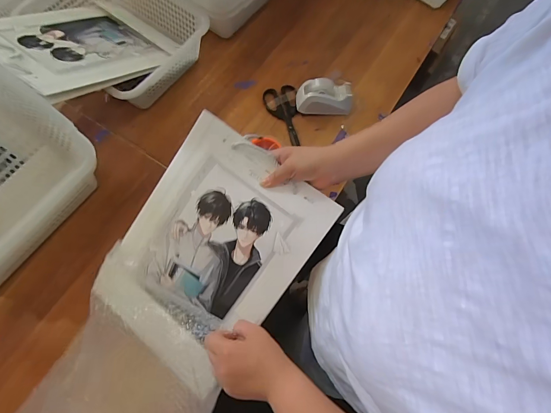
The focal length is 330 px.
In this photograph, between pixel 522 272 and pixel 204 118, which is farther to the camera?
pixel 204 118

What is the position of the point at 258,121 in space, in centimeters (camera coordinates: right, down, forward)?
(-3.9, -19.1, 74.1)

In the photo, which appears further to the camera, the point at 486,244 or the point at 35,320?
the point at 35,320

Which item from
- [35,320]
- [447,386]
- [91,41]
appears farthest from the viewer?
[91,41]

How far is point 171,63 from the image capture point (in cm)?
72.4

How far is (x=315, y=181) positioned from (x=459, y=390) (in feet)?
1.05

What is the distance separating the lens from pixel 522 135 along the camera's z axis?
0.675 ft

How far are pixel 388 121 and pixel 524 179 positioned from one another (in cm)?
27.8

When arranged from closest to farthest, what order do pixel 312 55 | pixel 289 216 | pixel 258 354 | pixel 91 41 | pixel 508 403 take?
1. pixel 508 403
2. pixel 258 354
3. pixel 289 216
4. pixel 91 41
5. pixel 312 55

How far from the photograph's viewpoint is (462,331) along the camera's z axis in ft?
0.63

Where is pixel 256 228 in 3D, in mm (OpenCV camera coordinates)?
(-27, 32, 477)

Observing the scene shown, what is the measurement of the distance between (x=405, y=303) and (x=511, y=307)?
2.47 inches

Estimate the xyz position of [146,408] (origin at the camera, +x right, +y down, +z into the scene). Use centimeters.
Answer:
(-20.4, 32.0, 52.3)

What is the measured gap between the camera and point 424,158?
260mm

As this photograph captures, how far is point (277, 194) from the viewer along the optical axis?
485mm

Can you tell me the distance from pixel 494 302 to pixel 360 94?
2.187ft

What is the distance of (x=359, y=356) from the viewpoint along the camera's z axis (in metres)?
0.25

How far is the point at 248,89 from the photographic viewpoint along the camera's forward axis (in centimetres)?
77.6

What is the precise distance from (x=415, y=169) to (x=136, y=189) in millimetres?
579

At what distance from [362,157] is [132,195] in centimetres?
47.7

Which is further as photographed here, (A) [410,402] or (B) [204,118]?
(B) [204,118]

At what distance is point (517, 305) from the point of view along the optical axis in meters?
0.17

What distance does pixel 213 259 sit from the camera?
19.43 inches
